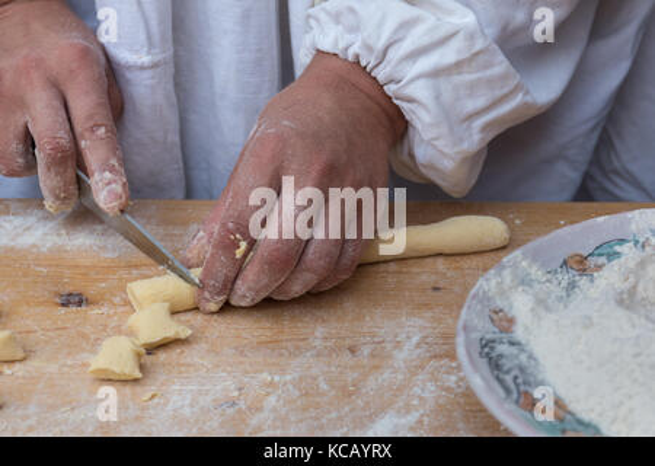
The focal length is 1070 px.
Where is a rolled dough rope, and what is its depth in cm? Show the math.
Pixel: (415, 248)
Opposite edges: (130, 297), (505, 227)
Size in pixels = sqrt((505 - 130)^2 + (297 - 227)^2) = 381 px
Physical size ≈ 25.5 cm
Distance from the camera = focal length * physical size / size in pixels = 1070 * 25.5 / 381 = 71.6 cm
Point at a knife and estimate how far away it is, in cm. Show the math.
Pixel: (134, 233)
Opposite edges: (77, 179), (201, 287)
Size in pixels = sqrt((201 - 77)^2 + (287 - 179)^2) = 164 px
Physical size ≈ 10.4 cm
Distance from the camera = focal length * physical size / size in pixels = 1070 * 10.4 / 164 = 67.9 cm
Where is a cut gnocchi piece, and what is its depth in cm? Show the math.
Pixel: (156, 326)
Opposite edges: (128, 321), (189, 332)
Size in pixels = sqrt((189 - 128)^2 + (332 - 321)^2) = 62 px
Physical size ≈ 3.7 cm
Distance from the camera = focal length * physical size / size in pixels = 1070 * 3.7 / 62 = 63.9 cm
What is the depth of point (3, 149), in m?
0.710
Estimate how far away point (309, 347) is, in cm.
64.5
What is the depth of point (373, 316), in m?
0.668
